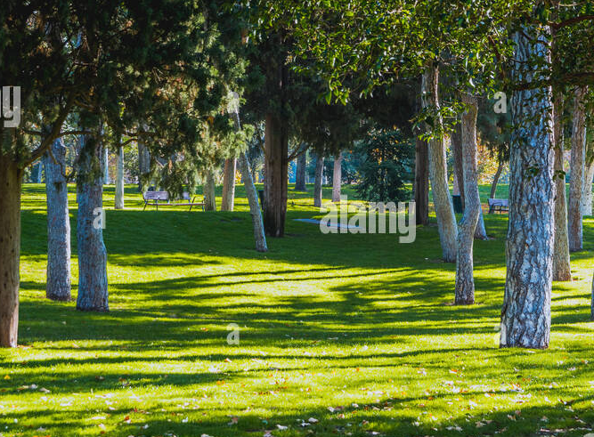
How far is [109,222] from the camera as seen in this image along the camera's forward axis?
4105cm

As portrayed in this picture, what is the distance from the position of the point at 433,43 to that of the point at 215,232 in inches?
1220

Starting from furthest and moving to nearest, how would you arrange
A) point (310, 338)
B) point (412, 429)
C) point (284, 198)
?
point (284, 198) > point (310, 338) > point (412, 429)

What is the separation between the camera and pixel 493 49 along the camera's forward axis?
9818mm

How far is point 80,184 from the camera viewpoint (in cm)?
1887

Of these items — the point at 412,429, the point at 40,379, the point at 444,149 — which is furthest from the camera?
the point at 444,149

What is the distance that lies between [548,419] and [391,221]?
1328 inches

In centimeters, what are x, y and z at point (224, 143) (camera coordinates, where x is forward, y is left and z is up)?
(1787, 141, 146)

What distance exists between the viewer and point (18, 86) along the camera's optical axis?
15.5m

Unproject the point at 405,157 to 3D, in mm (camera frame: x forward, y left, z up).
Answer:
(44904, -5477, 3084)

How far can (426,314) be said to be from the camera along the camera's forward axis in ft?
82.3

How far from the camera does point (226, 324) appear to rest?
23.0 m

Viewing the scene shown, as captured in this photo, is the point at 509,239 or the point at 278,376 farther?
the point at 509,239

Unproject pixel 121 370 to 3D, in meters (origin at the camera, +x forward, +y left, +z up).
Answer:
(15.09, 2.91, -2.55)

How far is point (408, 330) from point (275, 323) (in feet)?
12.2

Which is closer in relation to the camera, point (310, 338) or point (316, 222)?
point (310, 338)

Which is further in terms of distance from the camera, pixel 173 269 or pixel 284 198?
pixel 284 198

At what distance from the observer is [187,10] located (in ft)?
52.7

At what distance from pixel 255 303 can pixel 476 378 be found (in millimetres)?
12809

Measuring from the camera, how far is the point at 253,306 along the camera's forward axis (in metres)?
26.4

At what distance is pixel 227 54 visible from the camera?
17245 mm

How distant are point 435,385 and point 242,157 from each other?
68.3 feet

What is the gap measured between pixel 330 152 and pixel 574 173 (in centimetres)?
1105
